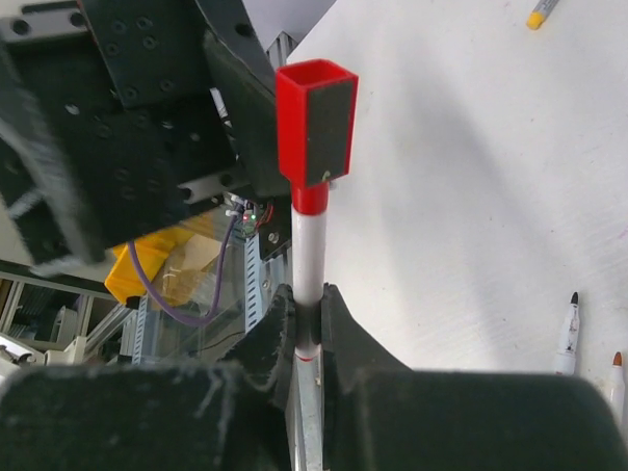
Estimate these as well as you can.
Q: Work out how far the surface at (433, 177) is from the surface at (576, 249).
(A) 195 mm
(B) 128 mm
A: B
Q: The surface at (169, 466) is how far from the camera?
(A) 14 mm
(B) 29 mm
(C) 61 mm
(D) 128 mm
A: B
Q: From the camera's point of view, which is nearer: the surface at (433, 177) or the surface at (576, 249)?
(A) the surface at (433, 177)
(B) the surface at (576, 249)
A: B
